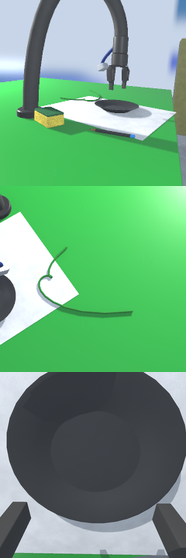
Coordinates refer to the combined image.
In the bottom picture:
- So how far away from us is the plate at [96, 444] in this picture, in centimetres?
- The camera is 16.1 centimetres from the plate at [96, 444].
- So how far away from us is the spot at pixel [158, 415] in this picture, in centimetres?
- The camera is 13.2 centimetres from the spot at pixel [158, 415].
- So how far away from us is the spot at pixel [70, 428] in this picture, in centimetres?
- The camera is 15.4 centimetres from the spot at pixel [70, 428].
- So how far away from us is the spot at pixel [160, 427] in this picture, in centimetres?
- The camera is 13.9 centimetres from the spot at pixel [160, 427].
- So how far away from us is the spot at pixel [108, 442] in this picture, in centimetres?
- The camera is 16.0 centimetres from the spot at pixel [108, 442].
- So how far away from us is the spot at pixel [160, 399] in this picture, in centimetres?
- The camera is 12.2 centimetres from the spot at pixel [160, 399].
